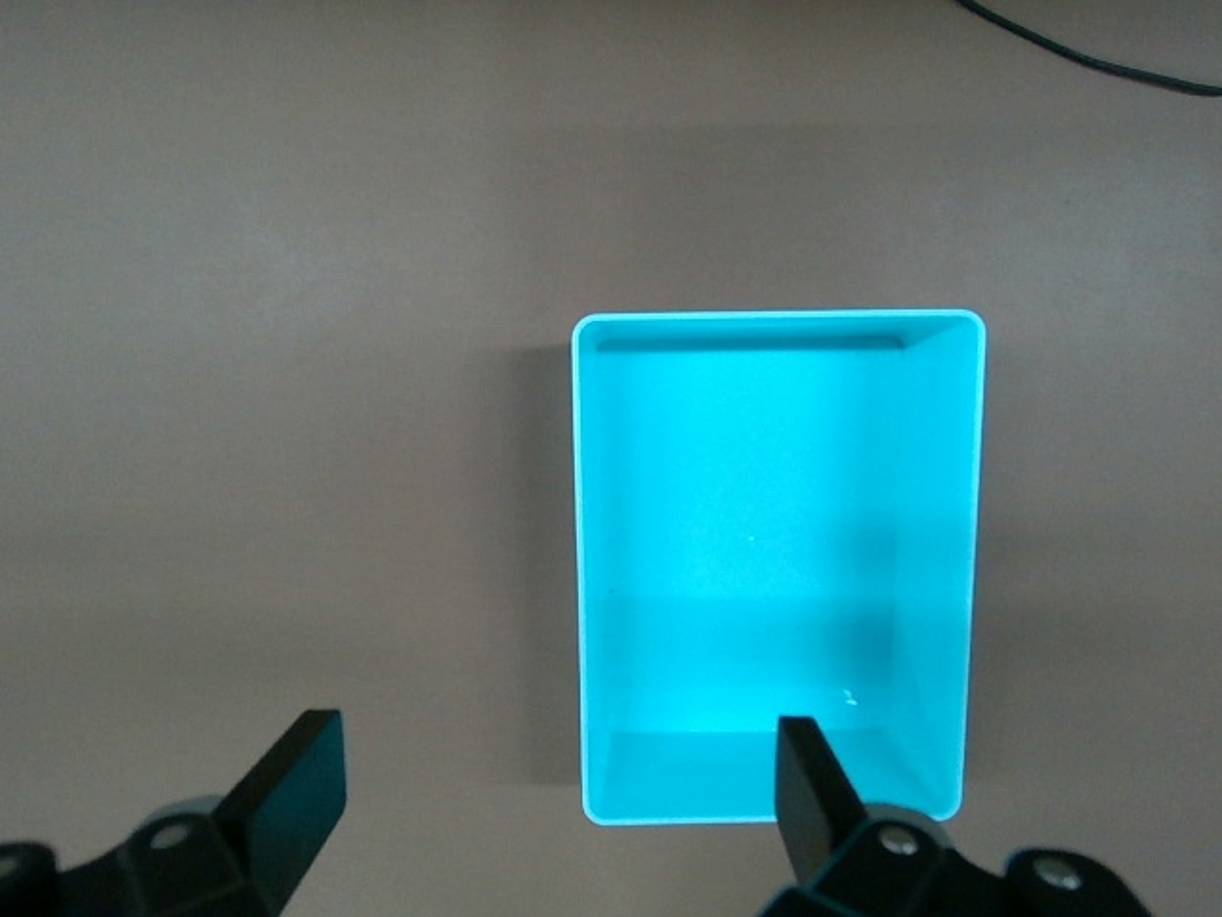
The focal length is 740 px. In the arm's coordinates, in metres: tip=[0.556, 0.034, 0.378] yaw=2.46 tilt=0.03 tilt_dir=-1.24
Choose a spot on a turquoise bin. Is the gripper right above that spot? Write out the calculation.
Turquoise bin: pixel (778, 463)
Going straight down, the gripper lands at: (608, 490)
Gap right in the picture ≈ 0.123 m
Gap up in the picture ≈ 0.018 m
Picture right, in the arm's axes = (cos(yaw), sin(yaw)) = (cos(2.46), sin(2.46)) = (-0.777, 0.630)
Picture up, in the arm's axes = (-sin(yaw), cos(yaw)) = (-0.630, -0.777)
Move = gap right × picture right + gap up × picture up = 0.123 × (-0.777, 0.630) + 0.018 × (-0.630, -0.777) = (-0.107, 0.064) m
Target = tip + move = (0.556, 0.034) + (-0.107, 0.064) = (0.449, 0.098) m
Distance to move = √((-0.107)² + 0.064²) = 0.125 m
Lined up (within 0.02 m)? 0.125 ≥ 0.02, so no
